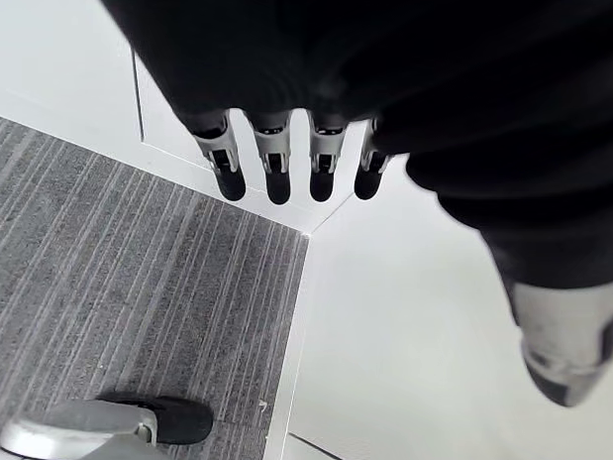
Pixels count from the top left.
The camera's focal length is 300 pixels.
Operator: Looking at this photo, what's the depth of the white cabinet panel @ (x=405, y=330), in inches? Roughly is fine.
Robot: Approximately 12 in.
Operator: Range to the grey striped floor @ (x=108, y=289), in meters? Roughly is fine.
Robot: 0.57 m or so.
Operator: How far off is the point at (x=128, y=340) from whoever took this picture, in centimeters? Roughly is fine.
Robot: Depth: 55 cm.
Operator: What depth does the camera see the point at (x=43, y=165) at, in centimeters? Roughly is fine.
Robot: The point at (x=43, y=165) sits about 60 cm away.
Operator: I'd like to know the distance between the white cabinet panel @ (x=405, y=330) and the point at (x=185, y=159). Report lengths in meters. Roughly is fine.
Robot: approx 0.52 m
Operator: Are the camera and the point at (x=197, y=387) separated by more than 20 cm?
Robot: Yes
